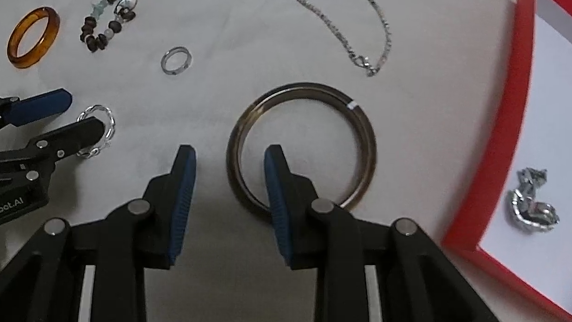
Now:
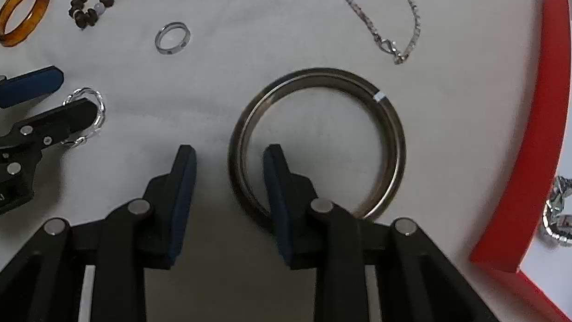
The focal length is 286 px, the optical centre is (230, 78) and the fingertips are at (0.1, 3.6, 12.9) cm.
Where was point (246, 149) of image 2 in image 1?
[241, 152]
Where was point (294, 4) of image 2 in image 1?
[279, 28]
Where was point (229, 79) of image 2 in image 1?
[225, 94]
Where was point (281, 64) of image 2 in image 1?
[269, 80]
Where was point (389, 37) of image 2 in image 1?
[362, 53]
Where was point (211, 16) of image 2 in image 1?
[208, 41]
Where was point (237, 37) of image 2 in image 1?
[231, 59]
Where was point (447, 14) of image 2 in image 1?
[417, 28]
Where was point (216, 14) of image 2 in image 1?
[213, 38]
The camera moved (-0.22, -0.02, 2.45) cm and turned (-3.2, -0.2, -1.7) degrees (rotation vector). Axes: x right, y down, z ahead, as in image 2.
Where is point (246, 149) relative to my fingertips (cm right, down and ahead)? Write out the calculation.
Same point in image 1: (241, 152)
Lens distortion: too large to triangulate
Estimated depth ≈ 11.8 cm
Right of the camera = (x − centre x) × depth ÷ focal length = (246 − 230) × 11.8 ÷ 286 = 0.7 cm
Down from the camera = (y − centre y) × depth ÷ focal length = (149 − 78) × 11.8 ÷ 286 = 2.9 cm
Offset = (right, down, depth) − fingertips = (0.7, 2.9, 11.8) − (0.1, 3.6, 12.9) = (0.6, -0.7, -1.1) cm
Would closing now pinch that exact spot? yes
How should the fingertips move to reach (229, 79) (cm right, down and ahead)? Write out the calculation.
Same point in image 1: (225, 94)
Lens distortion: small
Corrected for the turn = (225, 94) rotated by (3.2, 0.2, 1.7) degrees = (226, 78)
Shift in x = 226 − 229 = -3 px, too small to triangulate
Estimated depth ≈ 13.5 cm
Right of the camera = (x − centre x) × depth ÷ focal length = (229 − 230) × 13.5 ÷ 286 = 0.0 cm
Down from the camera = (y − centre y) × depth ÷ focal length = (79 − 78) × 13.5 ÷ 286 = 0.0 cm
Offset = (right, down, depth) − fingertips = (0.0, 0.0, 13.5) − (0.1, 3.6, 12.9) = (-0.1, -3.6, 0.6) cm
Would closing now pinch that exact spot? no
